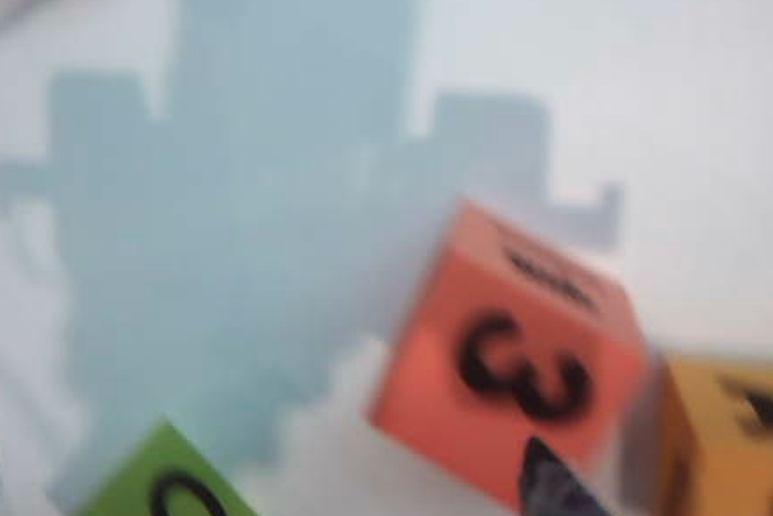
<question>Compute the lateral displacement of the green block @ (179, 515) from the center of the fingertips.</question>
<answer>Approximately 0.038 meters to the left.</answer>
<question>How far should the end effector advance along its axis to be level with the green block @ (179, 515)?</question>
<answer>Looks like 0.097 meters.</answer>
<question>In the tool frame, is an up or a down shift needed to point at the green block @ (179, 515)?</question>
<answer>Move the gripper down.</answer>
